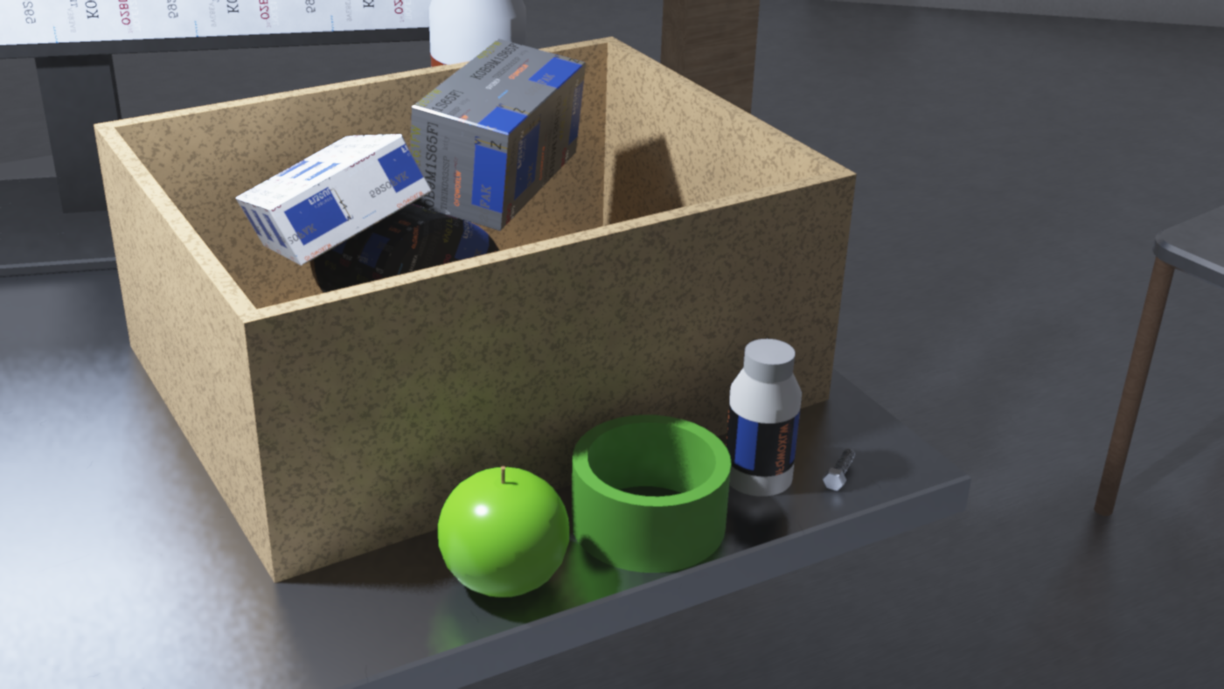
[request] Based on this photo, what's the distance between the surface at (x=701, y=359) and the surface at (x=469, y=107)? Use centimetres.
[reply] 22.1
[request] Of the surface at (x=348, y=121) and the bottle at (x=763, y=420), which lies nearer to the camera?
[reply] bottle at (x=763, y=420)
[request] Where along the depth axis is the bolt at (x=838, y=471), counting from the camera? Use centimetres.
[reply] 90.2
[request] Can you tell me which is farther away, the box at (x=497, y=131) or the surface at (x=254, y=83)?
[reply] surface at (x=254, y=83)
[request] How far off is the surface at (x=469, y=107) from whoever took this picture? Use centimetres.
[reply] 92.8
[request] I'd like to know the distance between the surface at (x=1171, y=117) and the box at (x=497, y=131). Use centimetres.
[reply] 313.0
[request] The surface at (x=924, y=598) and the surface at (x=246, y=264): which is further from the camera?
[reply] surface at (x=924, y=598)
